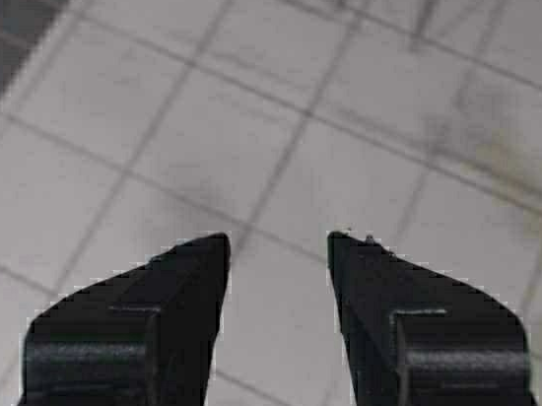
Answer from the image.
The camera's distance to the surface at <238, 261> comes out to 4.3 feet.
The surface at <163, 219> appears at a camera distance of 4.4 feet.
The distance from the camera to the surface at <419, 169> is 4.4 feet.
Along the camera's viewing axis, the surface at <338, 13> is 4.8 feet out.
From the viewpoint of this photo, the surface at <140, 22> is 4.8 feet away.
